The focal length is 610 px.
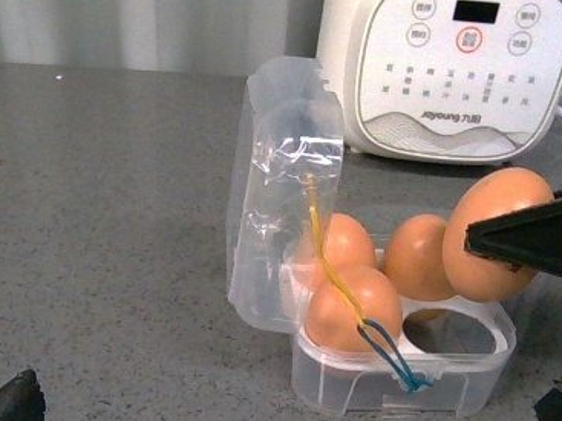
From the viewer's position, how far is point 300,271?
27.1 centimetres

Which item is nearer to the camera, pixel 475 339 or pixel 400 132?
pixel 475 339

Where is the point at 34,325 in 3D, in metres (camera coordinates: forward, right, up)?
(0.313, -0.131, -0.061)

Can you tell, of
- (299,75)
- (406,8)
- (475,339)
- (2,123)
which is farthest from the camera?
(2,123)

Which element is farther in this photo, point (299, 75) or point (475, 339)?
point (475, 339)

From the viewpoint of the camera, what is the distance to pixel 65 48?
29.31 inches

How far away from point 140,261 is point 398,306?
0.575ft

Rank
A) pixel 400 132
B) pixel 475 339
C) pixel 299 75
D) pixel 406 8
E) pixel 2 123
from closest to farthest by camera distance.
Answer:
pixel 299 75, pixel 475 339, pixel 406 8, pixel 400 132, pixel 2 123

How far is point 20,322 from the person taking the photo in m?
0.313

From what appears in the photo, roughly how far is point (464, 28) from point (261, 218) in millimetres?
297

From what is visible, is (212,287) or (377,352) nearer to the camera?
(377,352)

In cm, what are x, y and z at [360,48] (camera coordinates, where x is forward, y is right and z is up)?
(48.6, 6.0, 12.3)

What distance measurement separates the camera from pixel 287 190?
243 mm

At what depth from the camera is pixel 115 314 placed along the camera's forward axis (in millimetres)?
327

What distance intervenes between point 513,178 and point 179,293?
187mm

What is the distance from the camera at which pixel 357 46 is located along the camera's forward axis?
0.490 metres

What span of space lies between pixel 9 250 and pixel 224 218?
146mm

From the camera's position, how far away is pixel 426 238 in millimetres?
312

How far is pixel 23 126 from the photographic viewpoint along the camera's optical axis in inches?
22.37

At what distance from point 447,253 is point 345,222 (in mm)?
53

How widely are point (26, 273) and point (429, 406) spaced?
0.239m

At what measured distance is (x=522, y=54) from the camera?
482 millimetres

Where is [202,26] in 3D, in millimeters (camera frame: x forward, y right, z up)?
(746, -94, 218)
